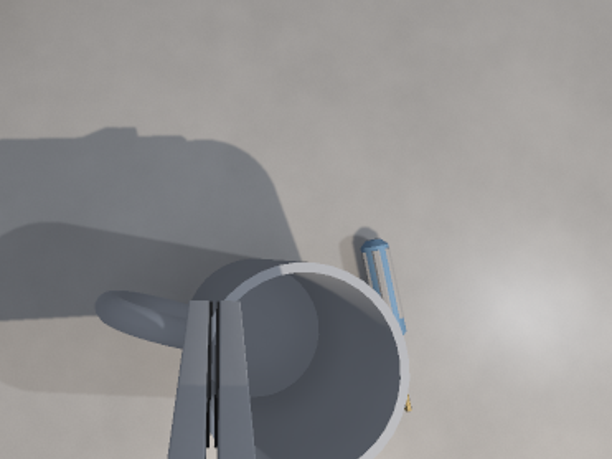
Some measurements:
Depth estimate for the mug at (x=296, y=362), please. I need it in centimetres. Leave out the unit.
23.7

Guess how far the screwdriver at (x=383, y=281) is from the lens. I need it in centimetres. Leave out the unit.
24.0

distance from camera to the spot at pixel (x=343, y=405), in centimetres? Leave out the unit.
18.8

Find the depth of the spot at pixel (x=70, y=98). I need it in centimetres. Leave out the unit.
21.6

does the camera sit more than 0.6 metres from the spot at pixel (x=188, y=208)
nope

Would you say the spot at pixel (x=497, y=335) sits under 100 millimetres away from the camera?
nope

